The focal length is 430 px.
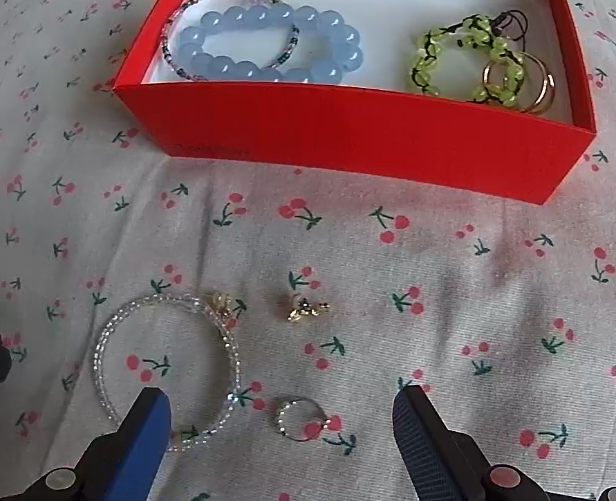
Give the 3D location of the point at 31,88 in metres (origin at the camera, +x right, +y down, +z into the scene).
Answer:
(-0.185, -0.116, 0.232)

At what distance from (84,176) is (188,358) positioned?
4.30 inches

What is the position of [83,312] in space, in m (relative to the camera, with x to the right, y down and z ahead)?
(-0.098, 0.026, 0.167)

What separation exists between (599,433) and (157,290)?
0.608ft

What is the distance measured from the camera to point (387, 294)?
15.5 cm

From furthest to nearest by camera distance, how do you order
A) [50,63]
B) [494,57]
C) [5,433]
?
[50,63], [5,433], [494,57]

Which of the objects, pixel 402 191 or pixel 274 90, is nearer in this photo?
pixel 274 90

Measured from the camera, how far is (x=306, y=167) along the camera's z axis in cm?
18.1

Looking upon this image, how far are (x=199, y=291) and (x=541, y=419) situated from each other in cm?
14.1

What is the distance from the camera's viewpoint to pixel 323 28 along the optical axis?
0.160 metres

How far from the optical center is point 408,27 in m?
0.162

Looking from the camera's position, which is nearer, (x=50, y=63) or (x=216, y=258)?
(x=216, y=258)

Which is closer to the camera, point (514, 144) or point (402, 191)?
point (514, 144)

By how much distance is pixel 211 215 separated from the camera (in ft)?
0.583

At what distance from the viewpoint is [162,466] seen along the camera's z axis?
140 mm

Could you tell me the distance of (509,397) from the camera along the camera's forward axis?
13.3 centimetres

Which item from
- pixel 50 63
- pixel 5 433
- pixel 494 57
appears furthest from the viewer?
pixel 50 63

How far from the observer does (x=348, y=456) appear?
13.5cm

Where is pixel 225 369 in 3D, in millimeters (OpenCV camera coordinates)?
(-31, 45, 154)

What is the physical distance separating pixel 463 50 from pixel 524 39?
30mm

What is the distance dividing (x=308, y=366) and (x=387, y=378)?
0.095 ft

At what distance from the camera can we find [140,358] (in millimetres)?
159

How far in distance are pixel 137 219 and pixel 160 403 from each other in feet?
0.336
